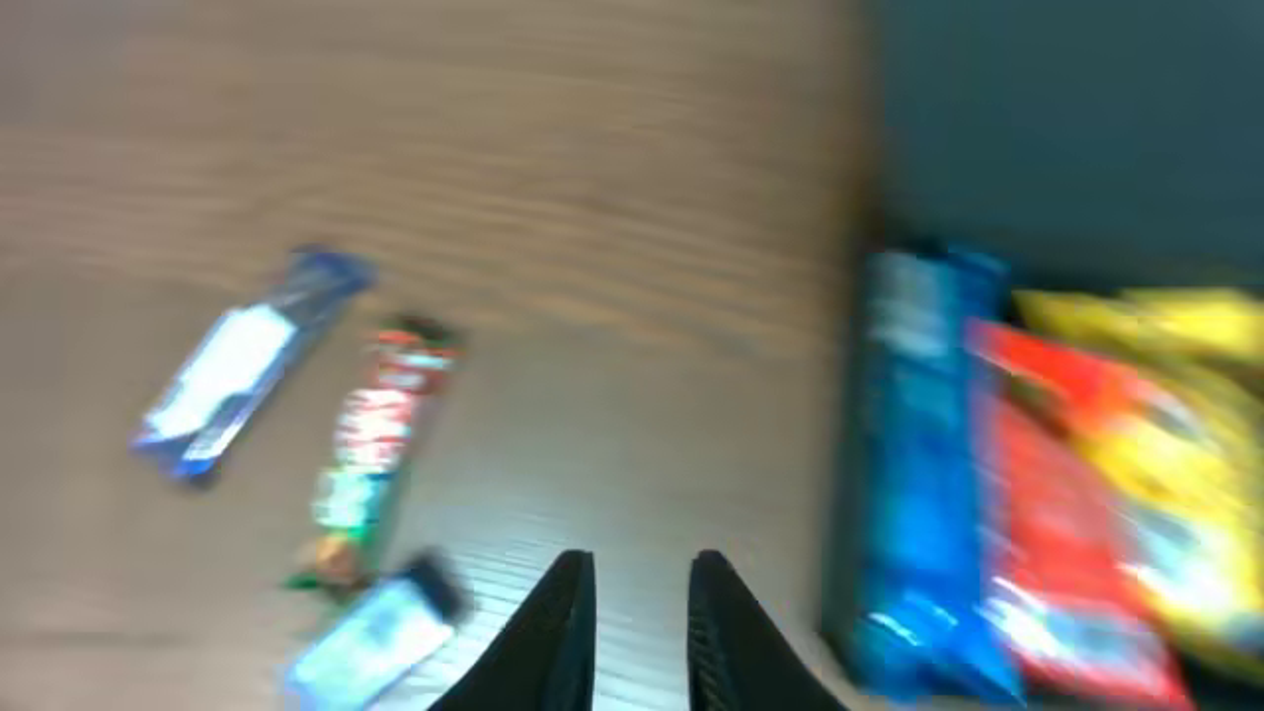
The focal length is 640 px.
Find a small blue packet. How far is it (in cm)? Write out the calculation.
Pixel: (376, 631)
Endpoints: (351, 606), (405, 674)
Span in the image = sqrt((405 - 351)**2 + (674 - 606)**2) = 87 px
True span ~ 4.1 cm
Distance = focal length * true span / span in the image = 640 * 4.1 / 87 = 30.2 cm
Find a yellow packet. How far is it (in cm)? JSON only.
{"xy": [1185, 435], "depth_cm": 26.1}
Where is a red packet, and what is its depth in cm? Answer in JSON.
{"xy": [1059, 516], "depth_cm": 23.9}
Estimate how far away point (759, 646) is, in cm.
6.5
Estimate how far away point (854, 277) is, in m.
0.33
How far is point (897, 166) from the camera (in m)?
0.26
